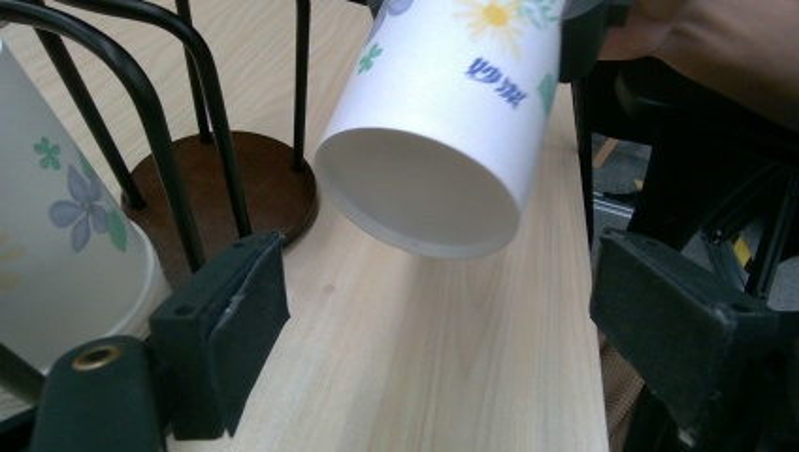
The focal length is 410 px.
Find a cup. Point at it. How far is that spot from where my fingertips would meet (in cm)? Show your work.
Where the fingertips would meet: pixel (434, 253), depth ~ 11.4 cm
Cup: pixel (424, 161), depth ~ 9.2 cm
Forward = object depth - fingertip depth = 9.2 - 11.4 = -2.2 cm
Right of the fingertips ~ -0.4 cm
Down from the fingertips ~ -2.2 cm
Distance = sqrt(forward**2 + right**2 + down**2) = sqrt((-2.2)**2 + (-0.4)**2 + (-2.2)**2) = 3.1 cm
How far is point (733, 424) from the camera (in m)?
0.064
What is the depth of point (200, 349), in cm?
6.3
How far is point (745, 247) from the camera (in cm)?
130.9
